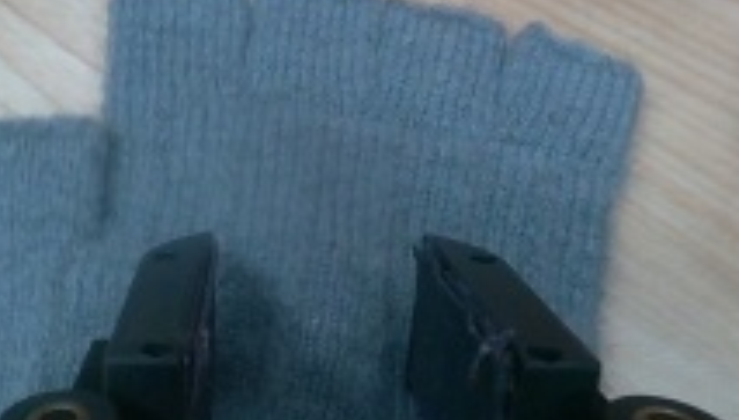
> Which one is more in the foreground, pixel 317,348 or pixel 584,81?
The nearer one is pixel 317,348.
> Is pixel 671,19 nearer to the point the photo was taken from than pixel 293,206?
No
> How far is pixel 164,241 from where the picture was taken?
It's roughly 10.0 centimetres from the lens.
> Does pixel 667,213 or pixel 425,317 sit farther from the camera?
That would be pixel 667,213.
> Now find how far pixel 584,81 is from pixel 293,206.
Straight line: 5.2 centimetres.
> Distance, pixel 425,317 to pixel 164,241?
3.6 centimetres
